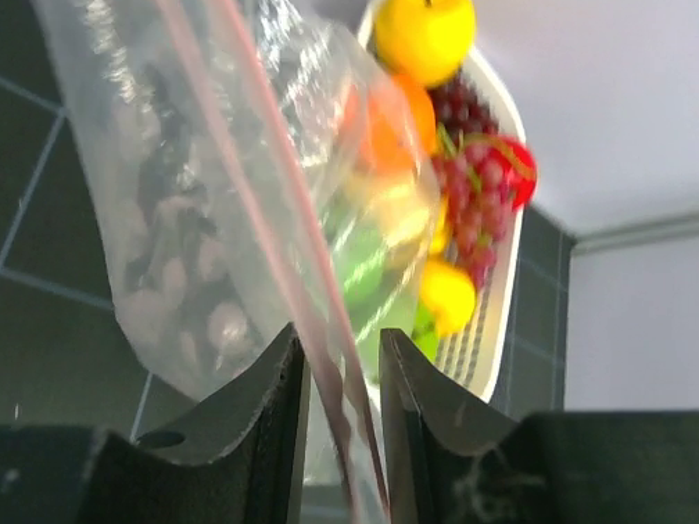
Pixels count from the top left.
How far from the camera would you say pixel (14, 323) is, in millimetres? 310 mm
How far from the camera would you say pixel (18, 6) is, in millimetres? 340 mm
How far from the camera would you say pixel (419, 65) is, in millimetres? 420 mm
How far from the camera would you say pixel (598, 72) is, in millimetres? 532 mm
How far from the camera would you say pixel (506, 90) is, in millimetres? 576 mm
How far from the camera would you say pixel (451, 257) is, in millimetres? 508 mm
